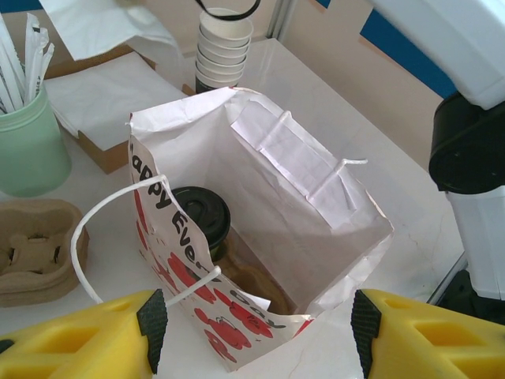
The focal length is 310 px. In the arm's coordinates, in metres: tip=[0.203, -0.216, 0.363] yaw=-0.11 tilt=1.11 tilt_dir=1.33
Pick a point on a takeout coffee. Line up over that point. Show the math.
Takeout coffee: at (201, 215)
Where the gripper would land: below the image
Error right in the image ≈ -0.010 m
Error up in the image ≈ 0.163 m
Image right, in the arm's axes = (cos(yaw), sin(yaw)) = (cos(-0.11), sin(-0.11)) = (0.994, -0.110)
Image up, in the arm's axes = (-sin(yaw), cos(yaw)) = (0.110, 0.994)
Move = error right × image right + error up × image up = -0.010 × (0.994, -0.110) + 0.163 × (0.110, 0.994) = (0.008, 0.163) m
Goal = tip + move = (0.203, -0.216) + (0.008, 0.163) = (0.211, -0.053) m
Distance to move = √(0.008² + 0.163²) = 0.163 m
Lined up before moving (within 0.02 m)? 0.163 ≥ 0.02, so no
